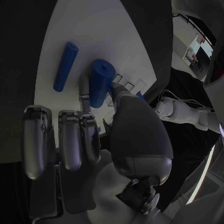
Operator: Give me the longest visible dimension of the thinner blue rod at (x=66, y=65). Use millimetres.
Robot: 50 millimetres
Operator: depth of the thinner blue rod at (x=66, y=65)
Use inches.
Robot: 3.1 inches
